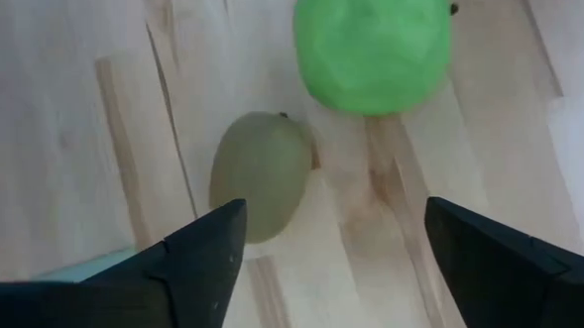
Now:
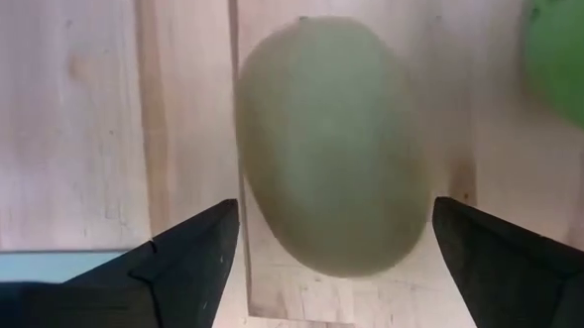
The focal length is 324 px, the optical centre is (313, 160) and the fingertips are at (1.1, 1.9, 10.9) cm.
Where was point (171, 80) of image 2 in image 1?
[136, 144]
